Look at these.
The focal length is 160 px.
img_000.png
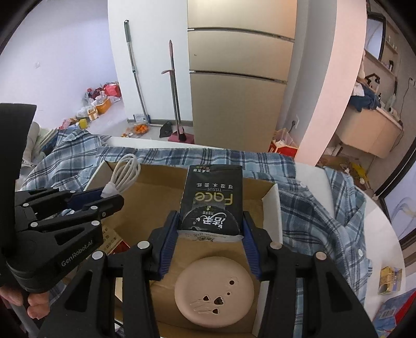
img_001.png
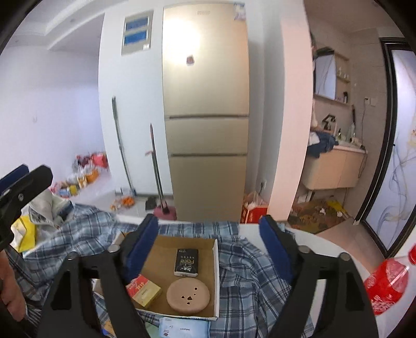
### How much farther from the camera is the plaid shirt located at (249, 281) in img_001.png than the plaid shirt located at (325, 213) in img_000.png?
11.0 cm

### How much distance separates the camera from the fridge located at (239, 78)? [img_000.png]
69.9 cm

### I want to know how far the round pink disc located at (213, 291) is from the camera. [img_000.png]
12.6 cm

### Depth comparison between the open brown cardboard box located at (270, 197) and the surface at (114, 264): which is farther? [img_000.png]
the open brown cardboard box located at (270, 197)

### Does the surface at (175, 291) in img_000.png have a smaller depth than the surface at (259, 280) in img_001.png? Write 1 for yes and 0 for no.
1

